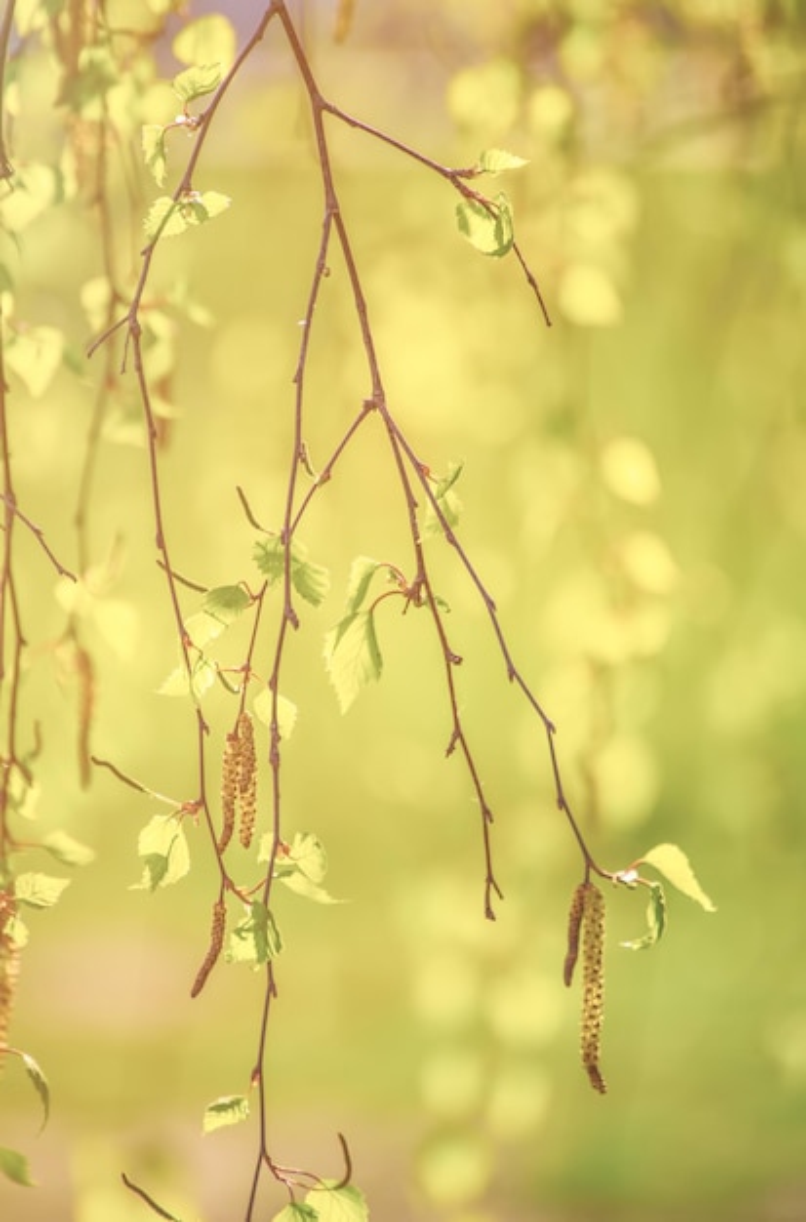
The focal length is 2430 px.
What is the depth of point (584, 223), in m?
0.690
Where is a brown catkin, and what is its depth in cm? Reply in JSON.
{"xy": [594, 982], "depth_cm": 52.6}
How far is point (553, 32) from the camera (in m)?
0.688
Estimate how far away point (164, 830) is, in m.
0.516
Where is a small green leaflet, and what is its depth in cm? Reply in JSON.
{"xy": [352, 656], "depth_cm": 49.5}
